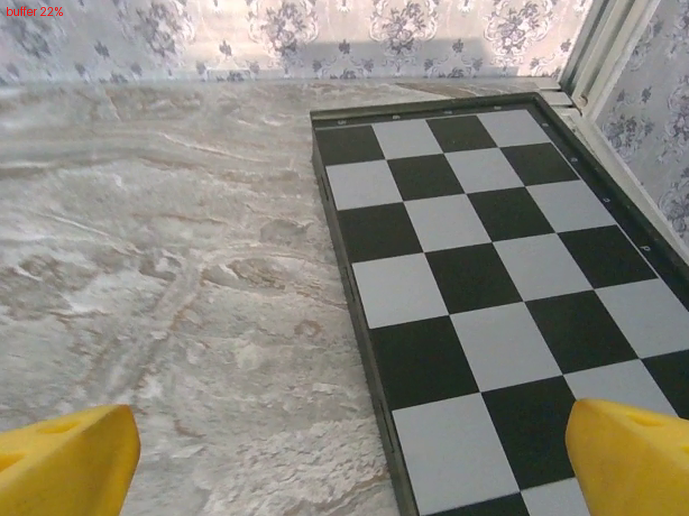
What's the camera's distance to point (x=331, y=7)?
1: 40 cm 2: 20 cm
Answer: 1
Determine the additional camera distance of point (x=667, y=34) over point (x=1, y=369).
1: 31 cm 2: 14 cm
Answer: 2
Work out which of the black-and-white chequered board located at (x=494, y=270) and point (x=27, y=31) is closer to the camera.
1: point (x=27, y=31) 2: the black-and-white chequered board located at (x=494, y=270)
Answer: 2
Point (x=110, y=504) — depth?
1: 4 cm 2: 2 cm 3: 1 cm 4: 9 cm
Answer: 4
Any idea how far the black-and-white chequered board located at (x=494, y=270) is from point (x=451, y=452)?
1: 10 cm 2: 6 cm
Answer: 1
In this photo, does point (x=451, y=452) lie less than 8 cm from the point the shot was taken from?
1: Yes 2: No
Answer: 2
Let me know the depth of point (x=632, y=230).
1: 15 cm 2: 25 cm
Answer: 2
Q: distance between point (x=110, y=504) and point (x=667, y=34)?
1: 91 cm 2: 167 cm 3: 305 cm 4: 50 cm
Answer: 4
